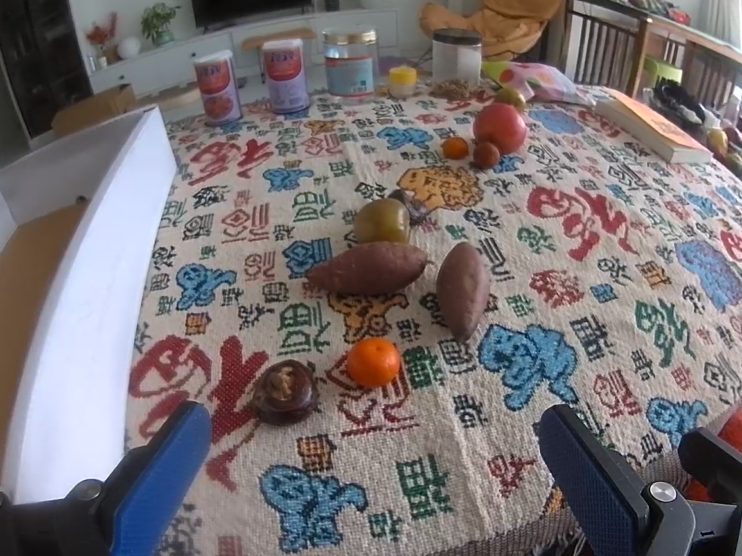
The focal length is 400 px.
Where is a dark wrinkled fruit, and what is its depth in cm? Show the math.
Location: (286, 391)
Endpoints: (252, 397), (315, 388)
Size in pixels = √((315 - 252)² + (397 - 388)²) = 64 px
Actual size ≈ 4.0 cm
Distance from the camera = focal length × actual size / size in pixels = 400 × 4.0 / 64 = 25.0 cm
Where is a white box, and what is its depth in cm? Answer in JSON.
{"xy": [76, 279], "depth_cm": 20.8}
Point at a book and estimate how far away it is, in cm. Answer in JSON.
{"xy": [654, 128], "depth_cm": 48.5}
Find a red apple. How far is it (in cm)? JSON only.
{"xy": [500, 126], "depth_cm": 42.8}
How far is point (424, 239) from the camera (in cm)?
35.4
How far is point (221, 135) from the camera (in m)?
0.547
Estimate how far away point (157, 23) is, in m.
2.069
